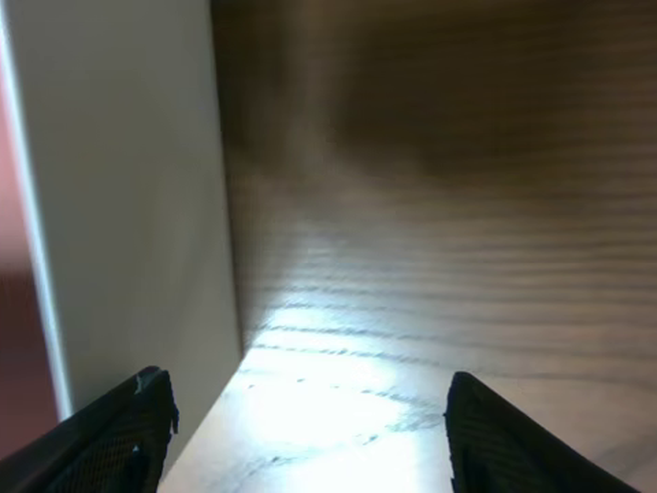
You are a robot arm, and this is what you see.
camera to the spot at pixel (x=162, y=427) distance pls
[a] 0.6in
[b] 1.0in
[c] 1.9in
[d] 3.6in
[d] 3.6in

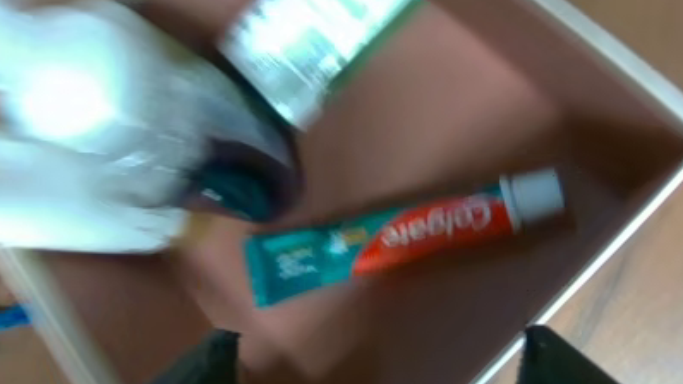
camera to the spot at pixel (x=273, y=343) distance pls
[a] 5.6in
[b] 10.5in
[b] 10.5in

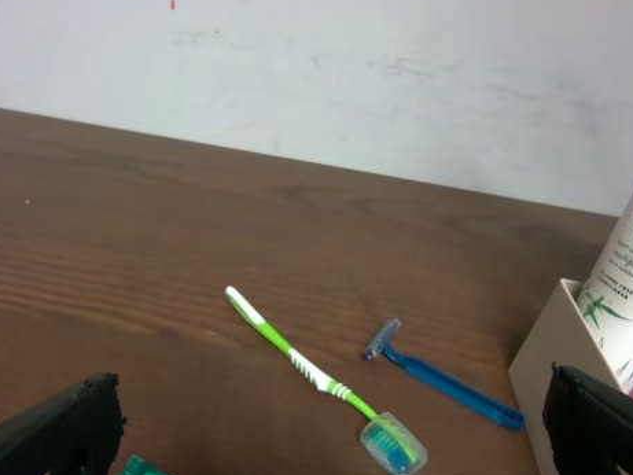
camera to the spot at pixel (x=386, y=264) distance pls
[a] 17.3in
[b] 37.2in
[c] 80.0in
[a] 17.3in

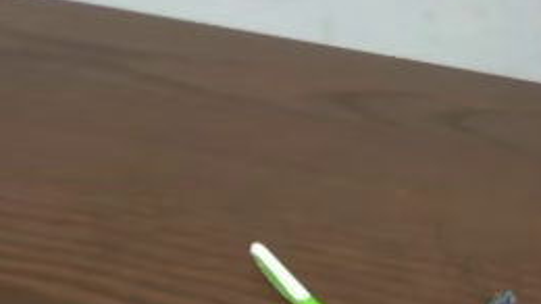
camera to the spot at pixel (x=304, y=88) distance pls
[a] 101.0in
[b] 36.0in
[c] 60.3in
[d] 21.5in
[d] 21.5in

